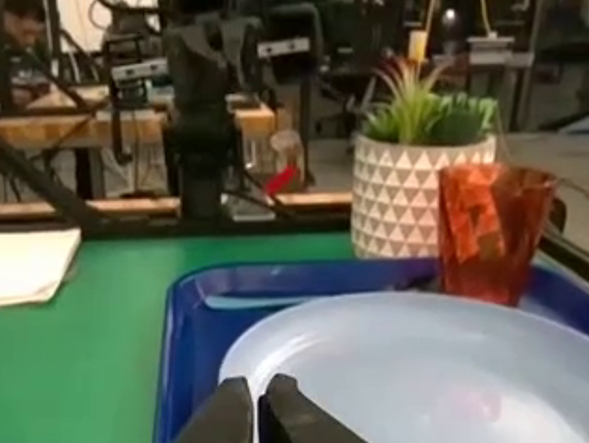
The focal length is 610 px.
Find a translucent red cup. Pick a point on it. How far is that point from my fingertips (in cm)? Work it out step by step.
Where the fingertips would meet: at (268, 410), depth ≈ 10.9 cm
Translucent red cup: at (496, 196), depth ≈ 46.9 cm
Ahead = object depth - fingertip depth = 46.9 - 10.9 = 36.0 cm
Right of the fingertips ≈ 21.2 cm
Down from the fingertips ≈ -10.4 cm
Straight-line distance = sqrt(ahead^2 + right^2 + down^2) = sqrt(36.0^2 + 21.2^2 + (-10.4)^2) = 43.1 cm
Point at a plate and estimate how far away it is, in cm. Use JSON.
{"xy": [492, 398], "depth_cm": 39.0}
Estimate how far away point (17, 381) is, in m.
0.440
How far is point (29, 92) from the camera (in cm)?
201.0
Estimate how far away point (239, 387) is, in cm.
10.2
